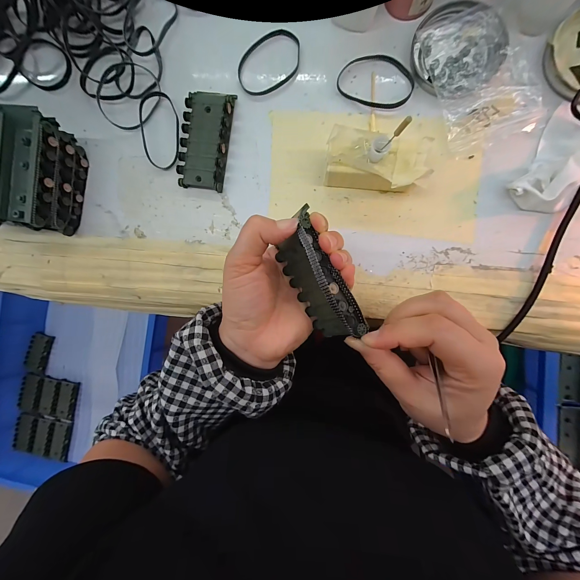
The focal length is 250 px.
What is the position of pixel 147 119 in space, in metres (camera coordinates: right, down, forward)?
(-0.142, -0.170, 0.248)

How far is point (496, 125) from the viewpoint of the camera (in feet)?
0.73

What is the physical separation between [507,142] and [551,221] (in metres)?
0.08

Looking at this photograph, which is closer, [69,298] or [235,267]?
[235,267]

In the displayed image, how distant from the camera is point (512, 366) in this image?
0.39 meters

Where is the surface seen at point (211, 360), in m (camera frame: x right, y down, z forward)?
(-0.054, 0.049, 0.173)

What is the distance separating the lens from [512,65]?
0.702 feet

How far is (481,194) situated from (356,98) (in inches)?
5.82

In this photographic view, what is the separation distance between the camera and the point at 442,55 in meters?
0.22

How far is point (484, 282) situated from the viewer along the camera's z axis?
0.23 meters

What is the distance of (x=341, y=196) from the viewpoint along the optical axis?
0.790 feet

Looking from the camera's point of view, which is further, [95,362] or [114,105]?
[95,362]

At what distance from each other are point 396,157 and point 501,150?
106 millimetres

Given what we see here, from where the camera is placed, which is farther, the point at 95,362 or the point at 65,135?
the point at 95,362

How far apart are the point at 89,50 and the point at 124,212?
6.65 inches

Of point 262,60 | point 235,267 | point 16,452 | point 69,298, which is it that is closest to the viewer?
point 235,267

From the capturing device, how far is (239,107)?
24.9 centimetres

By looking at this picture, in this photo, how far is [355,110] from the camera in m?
0.24

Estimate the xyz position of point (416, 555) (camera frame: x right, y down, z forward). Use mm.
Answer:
(133, 279, 262)

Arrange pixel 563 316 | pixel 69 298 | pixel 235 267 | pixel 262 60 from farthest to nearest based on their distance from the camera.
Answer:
pixel 69 298, pixel 262 60, pixel 563 316, pixel 235 267

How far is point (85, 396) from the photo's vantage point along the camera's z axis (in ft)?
1.92

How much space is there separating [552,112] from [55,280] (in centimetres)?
50.8

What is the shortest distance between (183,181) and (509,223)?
31.2cm
